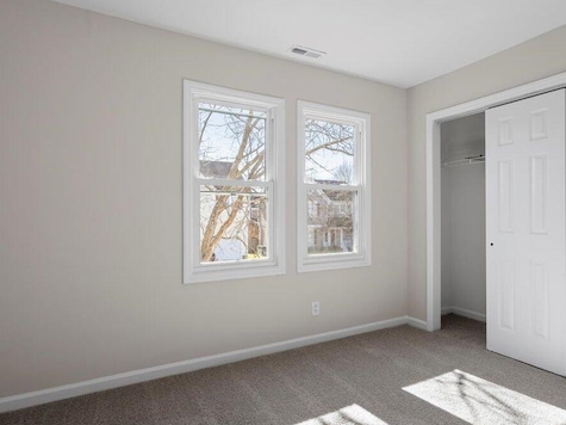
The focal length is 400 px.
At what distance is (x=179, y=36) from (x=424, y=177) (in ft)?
8.57

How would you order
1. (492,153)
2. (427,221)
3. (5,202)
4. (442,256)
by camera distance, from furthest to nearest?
(442,256)
(427,221)
(492,153)
(5,202)

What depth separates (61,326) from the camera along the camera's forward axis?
2.75 meters

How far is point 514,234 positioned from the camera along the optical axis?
124 inches

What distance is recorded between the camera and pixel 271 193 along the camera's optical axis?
3.55 metres

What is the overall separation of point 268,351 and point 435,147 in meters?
2.59

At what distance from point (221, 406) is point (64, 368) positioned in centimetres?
109

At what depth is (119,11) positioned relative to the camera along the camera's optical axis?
113 inches

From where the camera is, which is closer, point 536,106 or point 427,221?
point 536,106

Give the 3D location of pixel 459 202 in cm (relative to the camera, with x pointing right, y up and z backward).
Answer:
(212, 12, -459)

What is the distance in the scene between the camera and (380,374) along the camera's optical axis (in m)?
2.94

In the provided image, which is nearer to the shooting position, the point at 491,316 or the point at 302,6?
the point at 302,6

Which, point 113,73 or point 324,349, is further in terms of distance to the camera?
point 324,349

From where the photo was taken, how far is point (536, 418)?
86.2 inches

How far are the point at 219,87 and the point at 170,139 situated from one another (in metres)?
0.59

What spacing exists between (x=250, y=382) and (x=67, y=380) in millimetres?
1204

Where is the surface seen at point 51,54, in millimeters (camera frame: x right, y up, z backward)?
(-1487, 1023, -2772)

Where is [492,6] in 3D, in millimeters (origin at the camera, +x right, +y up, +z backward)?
(1416, 1385, -2584)

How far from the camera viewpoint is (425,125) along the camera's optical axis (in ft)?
13.2

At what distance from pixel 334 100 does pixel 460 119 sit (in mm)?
1751

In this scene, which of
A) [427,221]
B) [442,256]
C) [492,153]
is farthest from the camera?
[442,256]

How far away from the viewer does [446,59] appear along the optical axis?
3.46 m

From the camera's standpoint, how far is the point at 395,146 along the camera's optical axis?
4.22m
